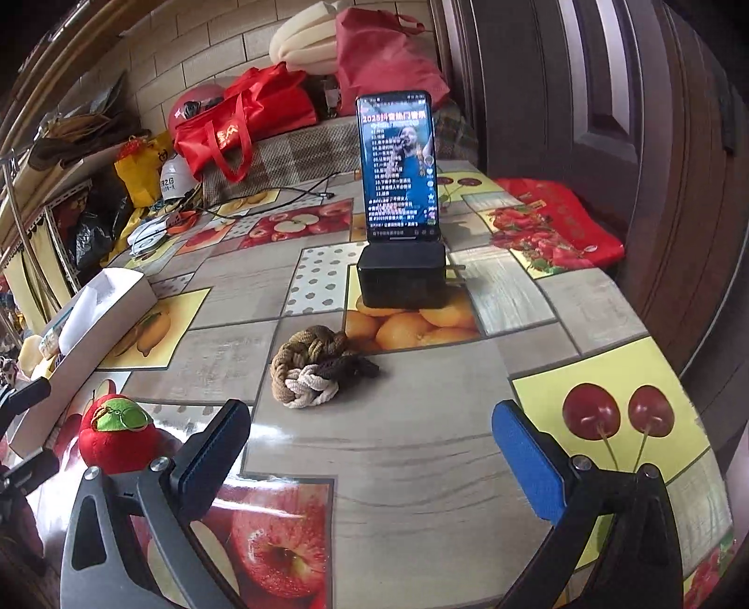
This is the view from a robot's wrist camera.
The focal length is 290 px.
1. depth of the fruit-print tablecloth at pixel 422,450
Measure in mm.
136 mm.
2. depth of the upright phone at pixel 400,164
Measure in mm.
251 mm.
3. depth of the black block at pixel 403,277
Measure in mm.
207 mm.
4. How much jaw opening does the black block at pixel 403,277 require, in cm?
6.4 cm.
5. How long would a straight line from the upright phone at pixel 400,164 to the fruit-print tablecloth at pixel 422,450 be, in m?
0.245 m.
